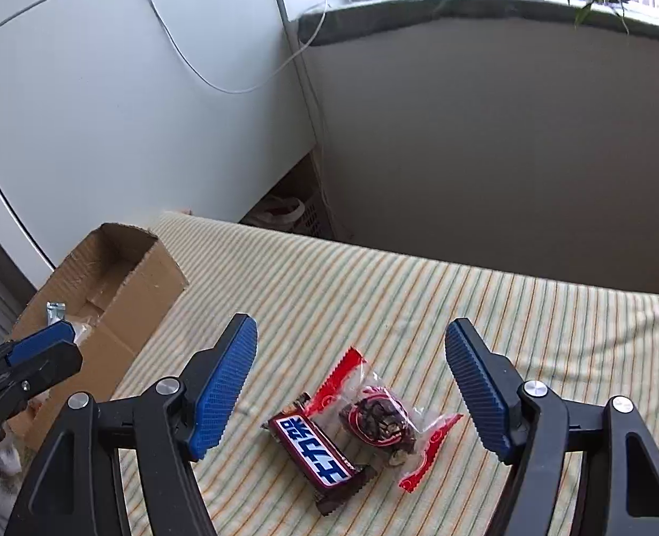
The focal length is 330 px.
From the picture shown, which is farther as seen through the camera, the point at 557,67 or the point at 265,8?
the point at 265,8

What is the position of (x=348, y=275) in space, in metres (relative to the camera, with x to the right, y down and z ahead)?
(0.016, 0.007, 0.282)

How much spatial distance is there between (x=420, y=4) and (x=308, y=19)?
237 mm

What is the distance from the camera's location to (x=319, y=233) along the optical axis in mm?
909

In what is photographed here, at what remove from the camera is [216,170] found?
0.552m

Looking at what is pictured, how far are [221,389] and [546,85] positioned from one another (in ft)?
1.979

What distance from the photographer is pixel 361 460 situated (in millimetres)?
179

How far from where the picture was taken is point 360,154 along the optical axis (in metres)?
0.724

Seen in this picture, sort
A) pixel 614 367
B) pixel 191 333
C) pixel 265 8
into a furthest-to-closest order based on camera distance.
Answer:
pixel 265 8, pixel 191 333, pixel 614 367

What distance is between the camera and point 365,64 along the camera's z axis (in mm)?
554

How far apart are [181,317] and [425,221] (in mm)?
618

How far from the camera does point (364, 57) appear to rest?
544 millimetres

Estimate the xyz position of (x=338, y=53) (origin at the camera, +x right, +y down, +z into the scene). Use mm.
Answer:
(12, -428, 564)

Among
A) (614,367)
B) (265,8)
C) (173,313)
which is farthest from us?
(265,8)

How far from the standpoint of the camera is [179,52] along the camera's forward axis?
0.404m

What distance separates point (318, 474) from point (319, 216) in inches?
30.43

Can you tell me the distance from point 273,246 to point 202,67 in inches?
14.52

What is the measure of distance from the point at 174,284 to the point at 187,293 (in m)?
0.017

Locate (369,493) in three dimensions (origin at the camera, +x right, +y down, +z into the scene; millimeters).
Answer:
(21, 135, 163)

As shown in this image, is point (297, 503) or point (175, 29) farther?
point (175, 29)

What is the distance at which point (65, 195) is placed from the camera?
0.329 m

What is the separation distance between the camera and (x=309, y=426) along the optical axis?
0.603 ft
